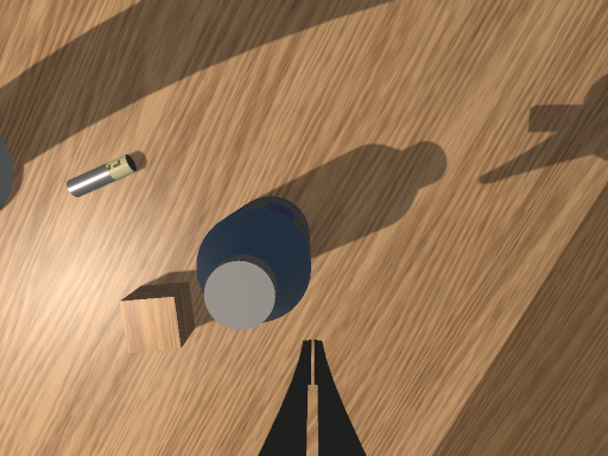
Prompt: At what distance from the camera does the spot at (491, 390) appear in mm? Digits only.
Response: 1233

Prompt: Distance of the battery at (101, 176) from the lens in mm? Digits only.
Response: 315

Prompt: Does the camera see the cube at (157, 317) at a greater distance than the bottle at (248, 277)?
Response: yep

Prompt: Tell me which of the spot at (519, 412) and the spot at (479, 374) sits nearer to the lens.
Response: spot at (479, 374)

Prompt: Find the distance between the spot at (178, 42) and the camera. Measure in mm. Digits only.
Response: 314

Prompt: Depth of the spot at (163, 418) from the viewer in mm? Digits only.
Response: 359

